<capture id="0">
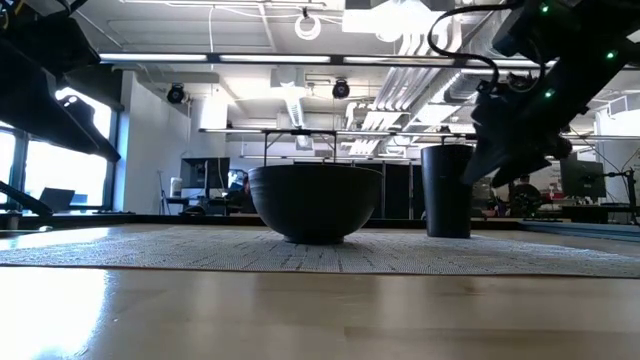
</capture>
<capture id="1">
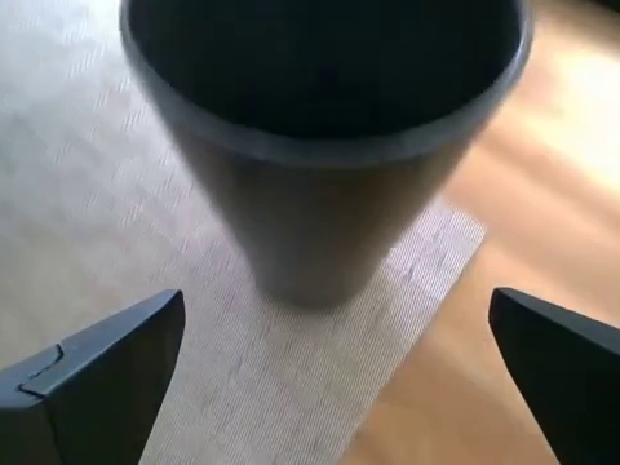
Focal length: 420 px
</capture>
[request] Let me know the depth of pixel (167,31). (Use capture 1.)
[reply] 4 inches.
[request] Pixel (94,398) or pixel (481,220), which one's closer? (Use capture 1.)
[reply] Pixel (94,398).
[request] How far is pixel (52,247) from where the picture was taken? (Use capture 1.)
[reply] 8 inches.
